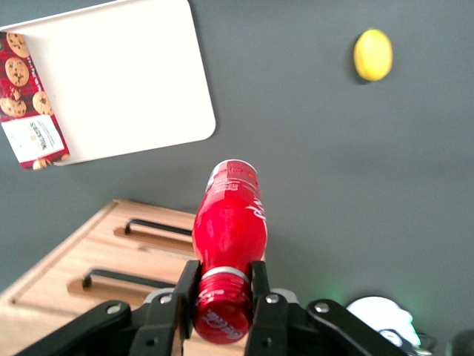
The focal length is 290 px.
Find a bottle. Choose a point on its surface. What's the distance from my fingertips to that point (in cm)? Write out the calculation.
Where the fingertips would meet: pixel (222, 276), depth ≈ 15.5 cm
Bottle: pixel (230, 226), depth ≈ 16.1 cm
Forward = object depth - fingertip depth = 16.1 - 15.5 = 0.6 cm
Right of the fingertips ≈ 0.4 cm
Down from the fingertips ≈ -2.6 cm
Distance = √(forward² + right² + down²) = √(0.6² + 0.4² + (-2.6)²) = 2.7 cm
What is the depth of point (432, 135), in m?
0.560
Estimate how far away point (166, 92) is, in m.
0.546
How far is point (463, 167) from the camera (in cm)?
58.1
